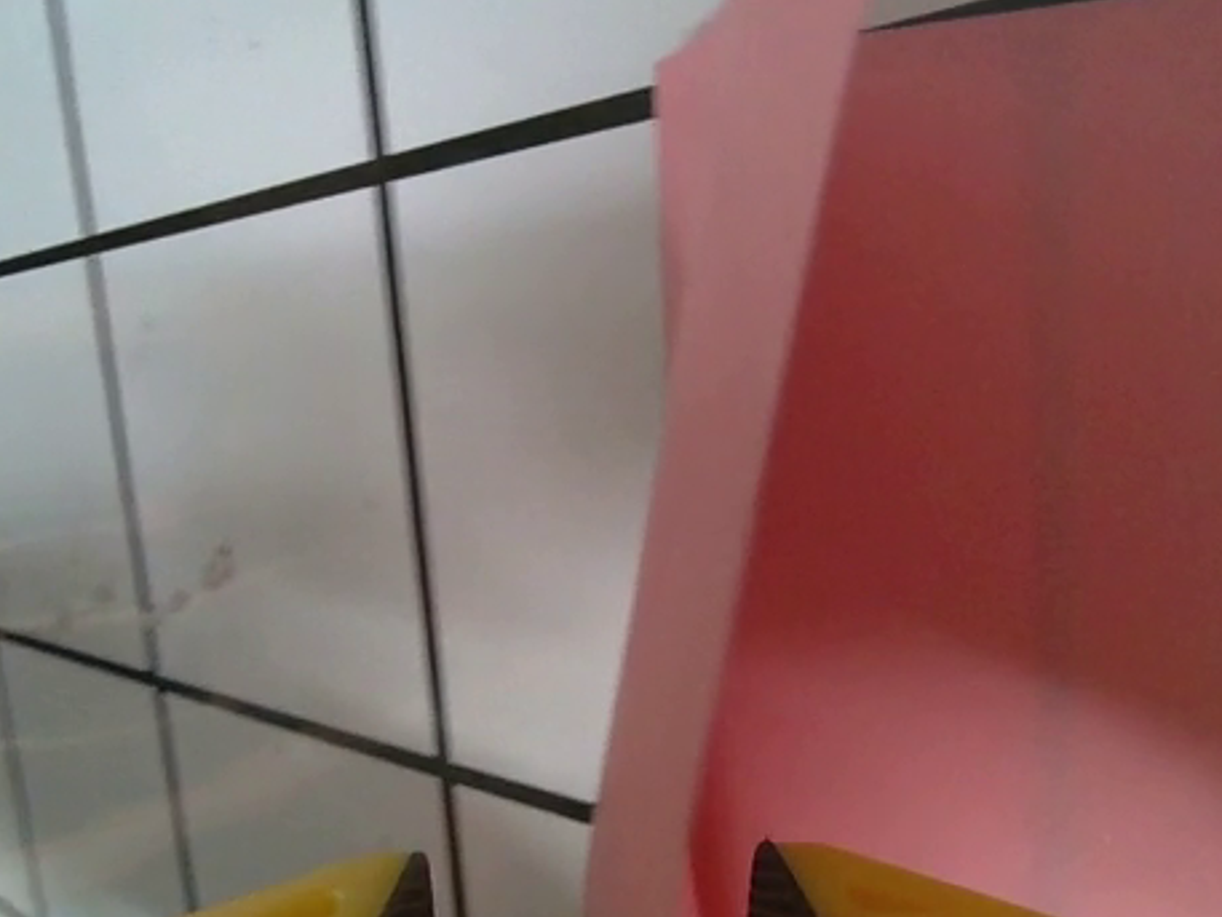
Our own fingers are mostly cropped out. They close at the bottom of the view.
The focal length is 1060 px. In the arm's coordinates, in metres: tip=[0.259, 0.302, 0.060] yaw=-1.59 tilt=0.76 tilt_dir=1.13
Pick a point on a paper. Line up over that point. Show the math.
Paper: at (731, 394)
Where the gripper would land: (852, 733)
Gap right in the picture ≈ -0.016 m
Gap up in the picture ≈ 0.042 m
Picture right, in the arm's axes = (cos(yaw), sin(yaw)) = (cos(-1.59), sin(-1.59)) = (-0.019, -1.000)
Picture up, in the arm's axes = (-sin(yaw), cos(yaw)) = (1.000, -0.019)
Move = gap right * picture right + gap up * picture up = -0.016 * (-0.019, -1.000) + 0.042 * (1.000, -0.019) = (0.042, 0.015) m
Target = tip + move = (0.259, 0.302) + (0.042, 0.015) = (0.301, 0.317) m
Length of the move = sqrt(0.042^2 + 0.015^2) = 0.045 m
Lined up to begin with (within 0.02 m)? 0.045 >= 0.02, so no
